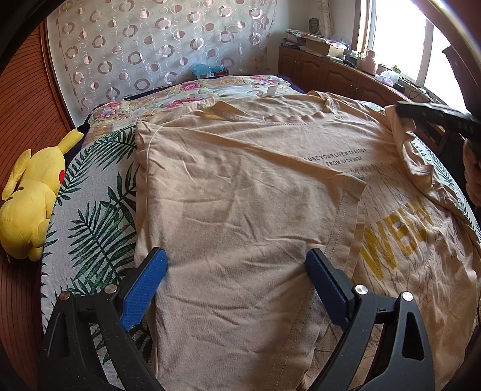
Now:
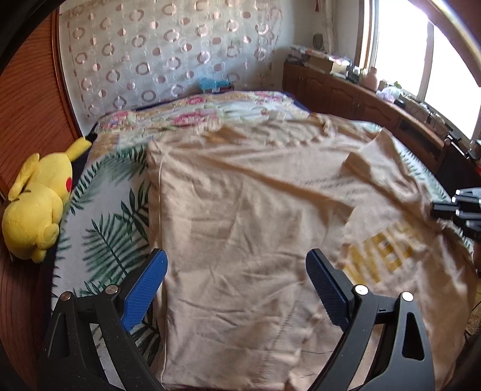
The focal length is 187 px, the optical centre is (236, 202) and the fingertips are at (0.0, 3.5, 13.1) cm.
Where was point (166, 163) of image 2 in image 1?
[156, 141]
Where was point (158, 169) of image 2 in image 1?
[146, 148]
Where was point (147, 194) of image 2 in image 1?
[135, 177]
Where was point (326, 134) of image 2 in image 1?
[328, 110]
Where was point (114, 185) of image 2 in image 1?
[102, 170]
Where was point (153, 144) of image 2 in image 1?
[142, 125]
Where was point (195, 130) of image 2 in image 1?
[188, 108]
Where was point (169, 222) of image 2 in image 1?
[157, 206]
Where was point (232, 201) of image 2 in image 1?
[229, 179]
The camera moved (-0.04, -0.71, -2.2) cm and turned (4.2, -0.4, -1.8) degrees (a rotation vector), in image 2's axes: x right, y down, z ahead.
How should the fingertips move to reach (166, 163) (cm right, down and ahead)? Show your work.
In image 1: (156, 141)
Lens distortion: too large to triangulate
Depth by eye: about 19.9 cm
Right of the camera: about -7.9 cm
Down from the camera: about -4.5 cm
Offset = (right, down, depth) - fingertips = (-7.9, -4.5, 19.9) - (0.0, 3.5, 13.1) = (-7.9, -8.0, 6.8) cm
Between the fingers? no
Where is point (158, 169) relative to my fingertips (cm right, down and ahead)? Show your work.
In image 1: (146, 148)
Lens distortion: too large to triangulate
Depth by eye: about 19.1 cm
Right of the camera: about -8.6 cm
Down from the camera: about -3.7 cm
Offset = (right, down, depth) - fingertips = (-8.6, -3.7, 19.1) - (0.0, 3.5, 13.1) = (-8.6, -7.2, 6.0) cm
Between the fingers? no
